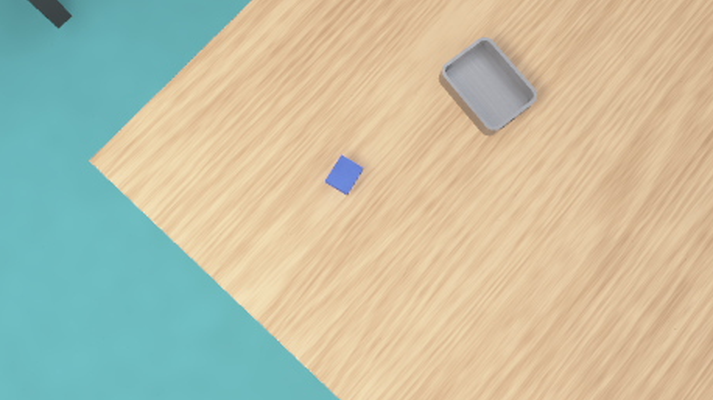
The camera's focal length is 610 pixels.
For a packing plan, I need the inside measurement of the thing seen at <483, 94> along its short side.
Around 8 centimeters.
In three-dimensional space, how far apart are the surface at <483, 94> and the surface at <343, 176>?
Around 23 centimeters.
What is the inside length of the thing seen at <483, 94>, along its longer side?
Around 11 centimeters.
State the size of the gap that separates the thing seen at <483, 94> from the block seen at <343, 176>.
Around 17 centimeters.
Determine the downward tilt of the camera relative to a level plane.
Around 80 degrees.
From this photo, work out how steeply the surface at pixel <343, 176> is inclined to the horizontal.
Around 1 degree.
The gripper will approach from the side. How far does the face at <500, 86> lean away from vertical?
Around 90 degrees.
